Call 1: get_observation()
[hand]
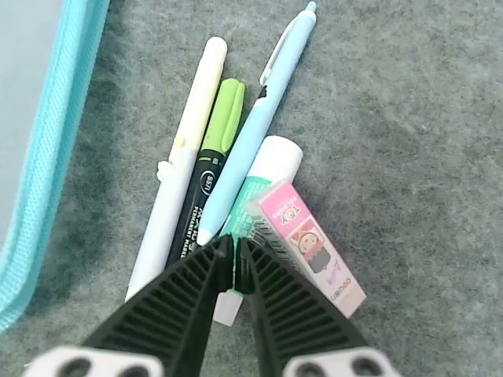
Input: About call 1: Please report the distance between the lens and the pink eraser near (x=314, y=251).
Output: 135 millimetres
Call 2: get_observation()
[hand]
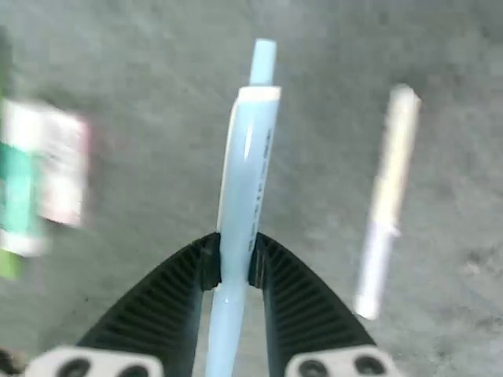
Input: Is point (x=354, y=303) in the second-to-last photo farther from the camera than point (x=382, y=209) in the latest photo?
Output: no
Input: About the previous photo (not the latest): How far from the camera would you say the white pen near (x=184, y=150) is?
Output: 162 millimetres
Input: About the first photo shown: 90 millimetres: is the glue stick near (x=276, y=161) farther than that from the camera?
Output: yes
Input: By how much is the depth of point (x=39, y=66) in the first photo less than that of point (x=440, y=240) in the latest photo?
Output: 38 millimetres
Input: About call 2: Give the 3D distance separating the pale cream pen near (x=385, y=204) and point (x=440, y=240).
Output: 45 millimetres
